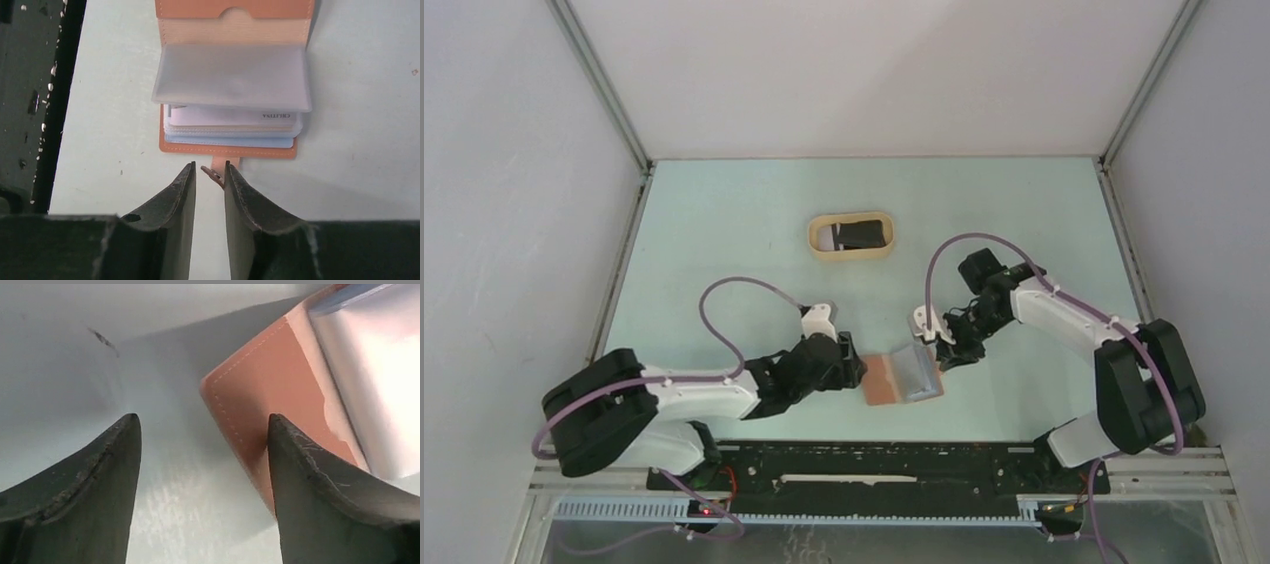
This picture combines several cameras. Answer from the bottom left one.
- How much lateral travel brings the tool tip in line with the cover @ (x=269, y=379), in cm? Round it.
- right 3cm
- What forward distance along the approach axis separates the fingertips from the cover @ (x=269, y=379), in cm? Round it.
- ~3cm
